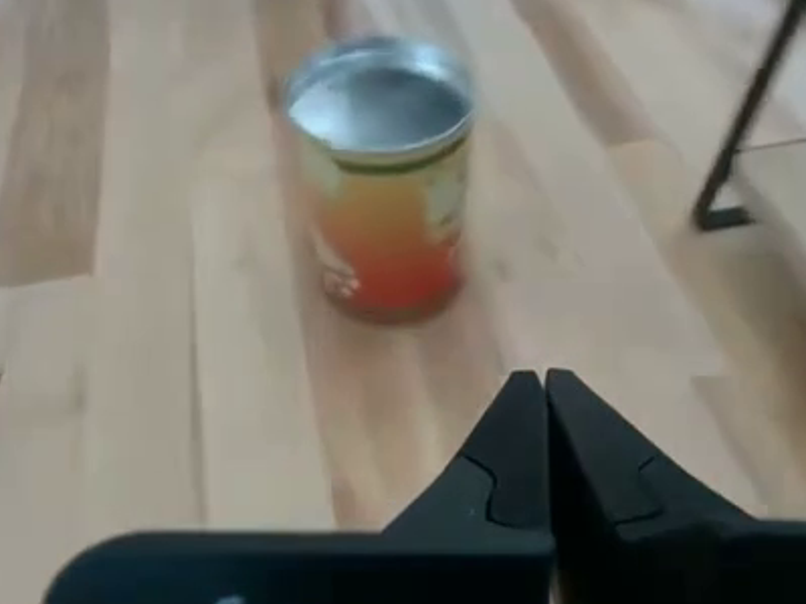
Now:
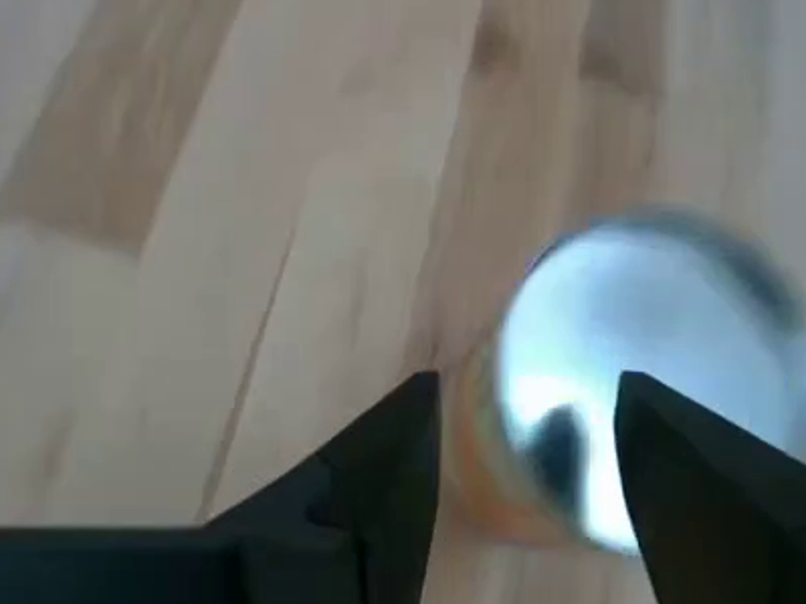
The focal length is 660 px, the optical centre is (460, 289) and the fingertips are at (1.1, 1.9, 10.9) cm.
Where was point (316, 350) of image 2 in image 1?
[231, 277]
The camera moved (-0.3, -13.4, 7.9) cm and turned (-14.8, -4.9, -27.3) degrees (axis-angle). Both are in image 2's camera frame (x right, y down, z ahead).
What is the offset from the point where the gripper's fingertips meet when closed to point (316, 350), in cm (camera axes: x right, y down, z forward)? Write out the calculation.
Match in image 1: (231, 277)
Lens distortion: small
Without the rotation = (231, 277) rotated by (14.8, 4.9, 27.3) degrees = (352, 14)
Shift in y = 14 − 350 = -336 px
Pixels from centre = 14 − 289 = -275 px
Depth = (focal length × move down − pixels from centre × move ahead) ÷ shift = (660 × (-13.4) − (-275) × 7.9) ÷ (-336) = (-8844 − (-2172.5)) ÷ (-336) = -6671.5 ÷ (-336) = 19.9 cm
Right of the camera = (x − centre x) × depth ÷ focal length = (316 − 460) × 19.9 ÷ 660 = -4.3 cm
Down from the camera = (y − centre y) × depth ÷ focal length = (350 − 289) × 19.9 ÷ 660 = 1.8 cm
From the fingertips = (right, down, depth) − fingertips = (-4.3, 1.8, 19.9) − (1.1, 1.9, 10.9) = (-5.4, -0.1, 9.0) cm
Is that point where the fingertips would close? no
